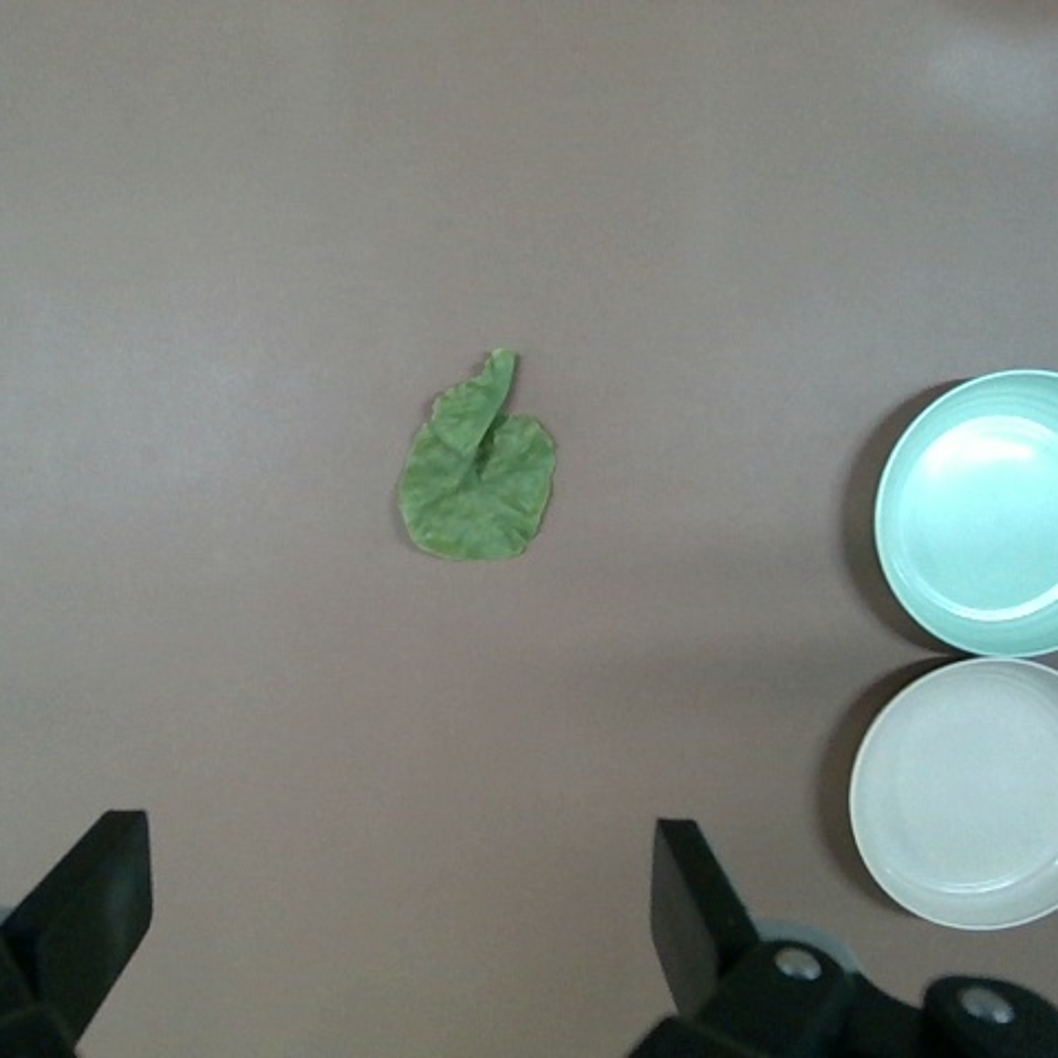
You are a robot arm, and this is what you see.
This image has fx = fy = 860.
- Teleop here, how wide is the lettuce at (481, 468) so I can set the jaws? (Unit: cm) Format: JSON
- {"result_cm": 9.8}
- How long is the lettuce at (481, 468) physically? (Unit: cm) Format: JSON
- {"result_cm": 14.7}
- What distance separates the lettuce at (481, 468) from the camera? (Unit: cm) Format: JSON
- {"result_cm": 59.7}
